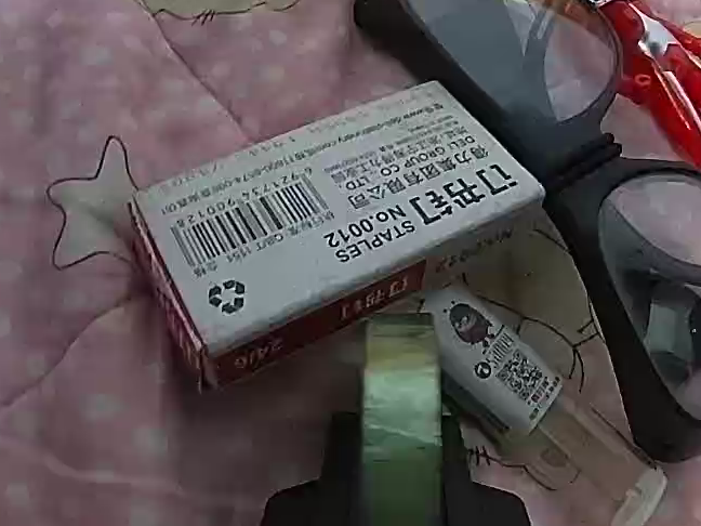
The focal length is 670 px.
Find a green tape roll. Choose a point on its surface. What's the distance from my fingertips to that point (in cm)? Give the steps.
Where the fingertips would meet: at (389, 434), depth ≈ 13.1 cm
Green tape roll: at (399, 385), depth ≈ 8.9 cm
Ahead = object depth − fingertip depth = 8.9 − 13.1 = -4.2 cm
Right of the fingertips ≈ 0.2 cm
Down from the fingertips ≈ -1.8 cm
Straight-line distance = √(ahead² + right² + down²) = √((-4.2)² + 0.2² + (-1.8)²) = 4.6 cm
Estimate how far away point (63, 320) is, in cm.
11.4
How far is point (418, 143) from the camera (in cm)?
12.6
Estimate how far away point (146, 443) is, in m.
0.11
